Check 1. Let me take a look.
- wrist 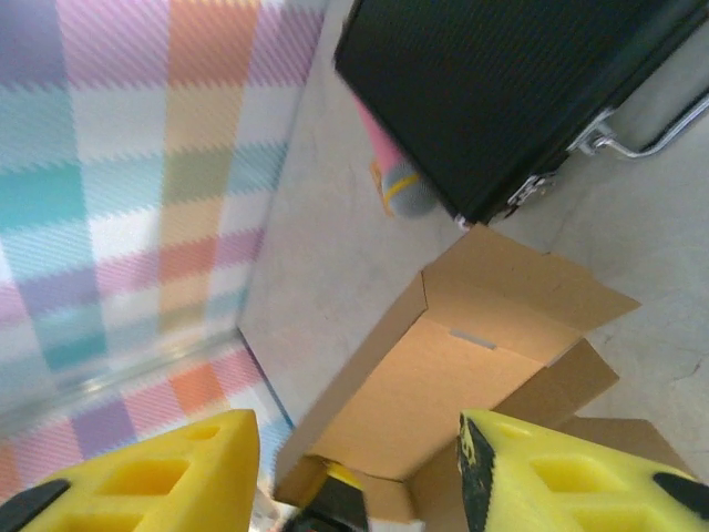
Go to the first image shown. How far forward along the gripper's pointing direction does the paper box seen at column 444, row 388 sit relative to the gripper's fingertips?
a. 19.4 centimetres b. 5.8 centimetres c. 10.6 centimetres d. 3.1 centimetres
a. 19.4 centimetres
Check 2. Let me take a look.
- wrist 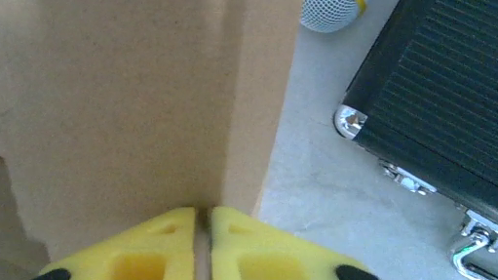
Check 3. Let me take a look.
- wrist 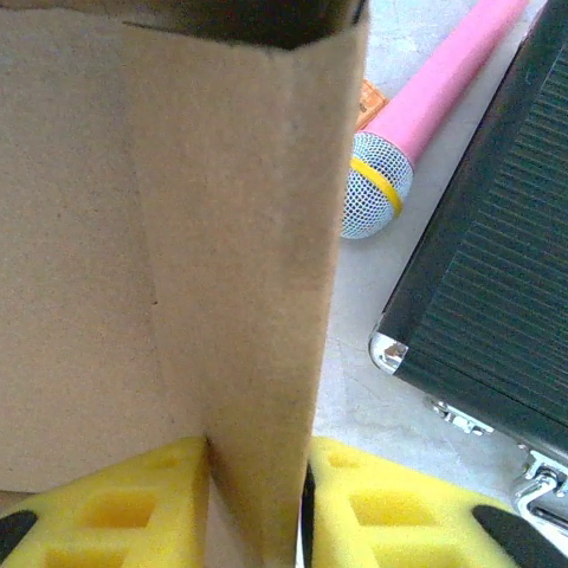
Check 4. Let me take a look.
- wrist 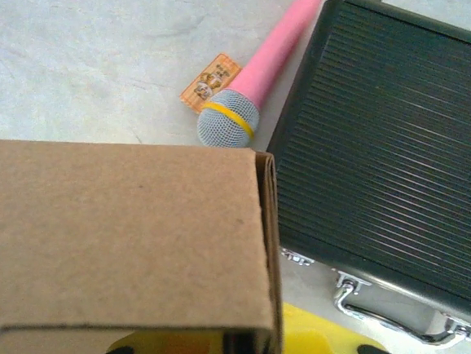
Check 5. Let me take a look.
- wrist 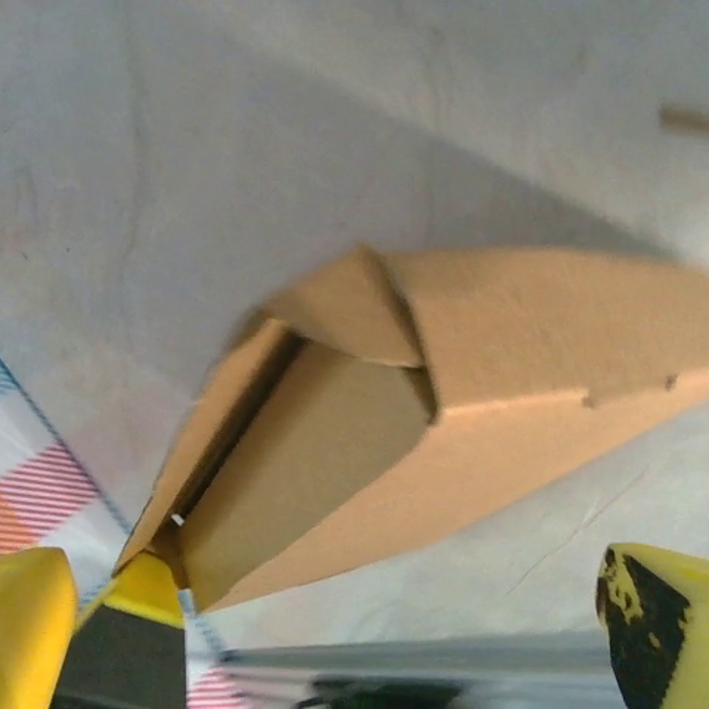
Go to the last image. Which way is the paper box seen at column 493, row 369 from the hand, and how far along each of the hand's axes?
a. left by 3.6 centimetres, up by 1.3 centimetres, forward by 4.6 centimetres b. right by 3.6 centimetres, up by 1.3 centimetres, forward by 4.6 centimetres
b. right by 3.6 centimetres, up by 1.3 centimetres, forward by 4.6 centimetres
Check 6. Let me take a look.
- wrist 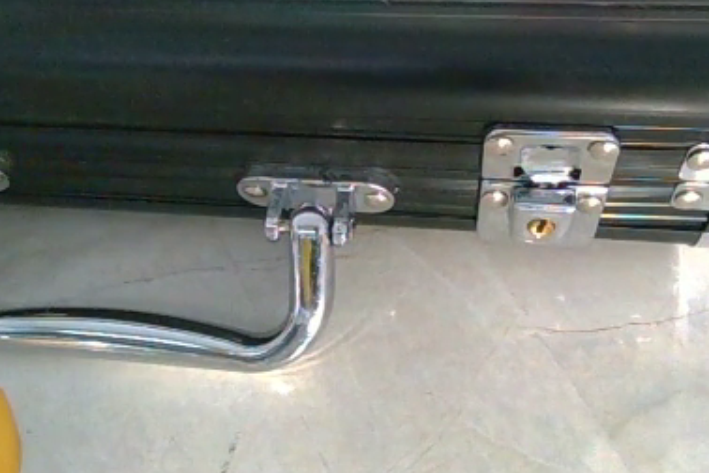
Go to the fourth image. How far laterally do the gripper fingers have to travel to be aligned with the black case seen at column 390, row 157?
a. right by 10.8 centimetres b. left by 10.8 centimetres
a. right by 10.8 centimetres
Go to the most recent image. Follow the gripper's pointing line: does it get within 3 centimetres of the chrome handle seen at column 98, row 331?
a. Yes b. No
b. No
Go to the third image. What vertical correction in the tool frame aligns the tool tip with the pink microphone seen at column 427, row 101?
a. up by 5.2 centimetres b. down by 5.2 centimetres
a. up by 5.2 centimetres
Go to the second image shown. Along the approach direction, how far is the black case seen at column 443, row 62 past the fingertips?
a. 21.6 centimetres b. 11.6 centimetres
b. 11.6 centimetres
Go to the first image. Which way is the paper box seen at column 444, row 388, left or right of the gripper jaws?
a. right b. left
a. right
